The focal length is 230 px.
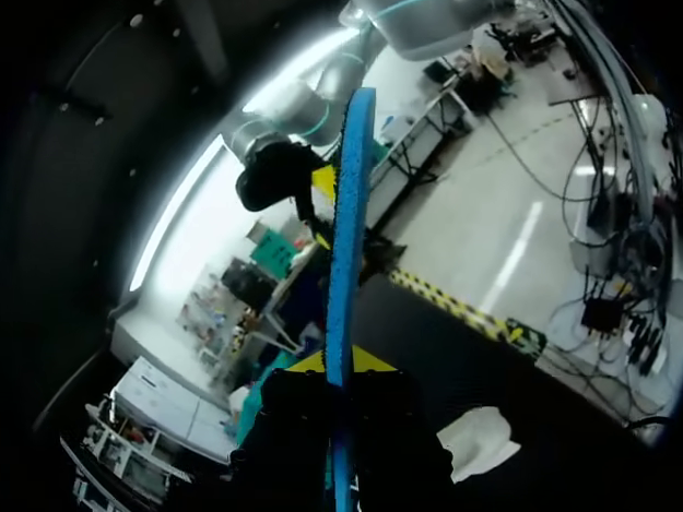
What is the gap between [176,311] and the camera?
2.833 meters

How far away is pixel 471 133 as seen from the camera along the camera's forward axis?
8.919ft

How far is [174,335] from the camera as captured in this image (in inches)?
112.40

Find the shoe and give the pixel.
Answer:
(479,442)

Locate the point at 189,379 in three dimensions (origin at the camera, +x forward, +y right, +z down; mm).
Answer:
(2434, -2188, 1759)

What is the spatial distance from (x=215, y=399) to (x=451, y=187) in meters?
4.192

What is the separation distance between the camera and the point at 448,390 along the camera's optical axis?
1.079ft

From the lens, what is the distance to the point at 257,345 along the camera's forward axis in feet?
9.566

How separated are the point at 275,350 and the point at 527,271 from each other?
3.026 m

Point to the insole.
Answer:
(348, 243)

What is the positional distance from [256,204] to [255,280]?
241.5 cm

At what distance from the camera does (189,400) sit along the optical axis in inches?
85.96

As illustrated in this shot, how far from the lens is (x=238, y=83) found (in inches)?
89.34

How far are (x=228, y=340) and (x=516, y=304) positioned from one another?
3.480 metres

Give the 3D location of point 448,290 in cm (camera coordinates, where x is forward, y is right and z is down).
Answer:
(151.3, 76.5, 24.8)

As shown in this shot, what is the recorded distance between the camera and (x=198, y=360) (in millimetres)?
2868

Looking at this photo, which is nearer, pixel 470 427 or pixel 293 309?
pixel 470 427

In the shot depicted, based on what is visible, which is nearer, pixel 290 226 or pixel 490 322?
pixel 490 322
